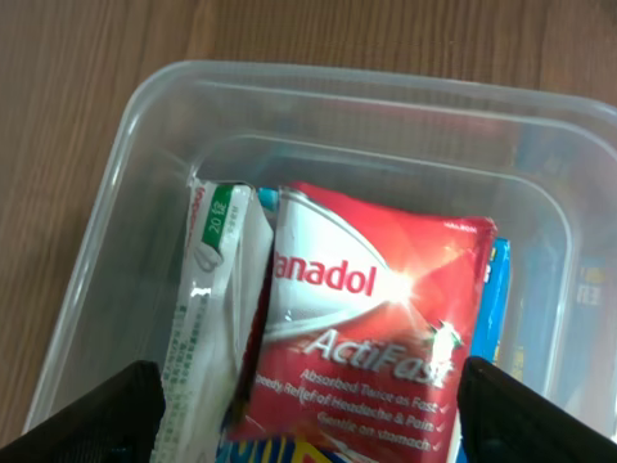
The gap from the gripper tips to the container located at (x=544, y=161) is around 15 cm.
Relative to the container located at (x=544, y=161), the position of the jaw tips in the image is lower.
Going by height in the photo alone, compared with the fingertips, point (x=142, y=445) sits lower.
